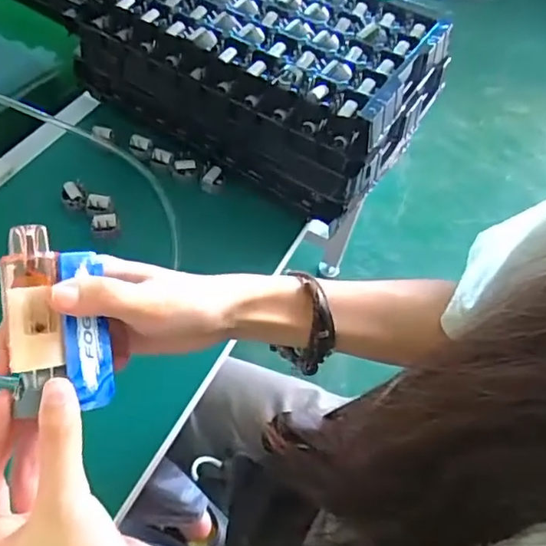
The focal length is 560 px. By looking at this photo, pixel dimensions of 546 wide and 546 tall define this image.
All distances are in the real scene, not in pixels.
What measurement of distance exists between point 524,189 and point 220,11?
4.714 feet

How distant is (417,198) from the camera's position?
5.412 ft

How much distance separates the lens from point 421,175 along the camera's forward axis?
171.4 cm

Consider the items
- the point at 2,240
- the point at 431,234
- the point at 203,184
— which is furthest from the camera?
the point at 431,234

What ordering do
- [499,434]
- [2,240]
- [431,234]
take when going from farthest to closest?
1. [431,234]
2. [2,240]
3. [499,434]

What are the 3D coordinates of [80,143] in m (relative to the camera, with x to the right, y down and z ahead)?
(-0.207, -0.139, 0.581)

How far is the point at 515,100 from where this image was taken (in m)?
1.933

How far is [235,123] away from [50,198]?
0.206 m

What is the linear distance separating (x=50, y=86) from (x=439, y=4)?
192.9 centimetres

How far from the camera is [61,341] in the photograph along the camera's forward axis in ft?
0.899

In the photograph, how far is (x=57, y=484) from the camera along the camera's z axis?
0.799 feet

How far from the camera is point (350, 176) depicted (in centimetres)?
51.2

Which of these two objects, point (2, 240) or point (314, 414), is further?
point (314, 414)

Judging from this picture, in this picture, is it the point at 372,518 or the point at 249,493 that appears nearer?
the point at 372,518

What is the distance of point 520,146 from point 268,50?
4.882 ft

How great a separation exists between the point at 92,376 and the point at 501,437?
26.8cm

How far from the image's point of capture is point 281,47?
519mm

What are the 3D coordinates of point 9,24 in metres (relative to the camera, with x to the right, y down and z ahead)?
(-0.419, -0.395, 0.832)

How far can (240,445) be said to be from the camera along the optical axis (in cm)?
62.2

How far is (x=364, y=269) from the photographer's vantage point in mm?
1499

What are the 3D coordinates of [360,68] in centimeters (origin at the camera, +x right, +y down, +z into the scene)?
(8.0, -18.9, 50.6)

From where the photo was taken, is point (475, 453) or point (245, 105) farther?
point (245, 105)

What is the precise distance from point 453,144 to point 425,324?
59.36 inches
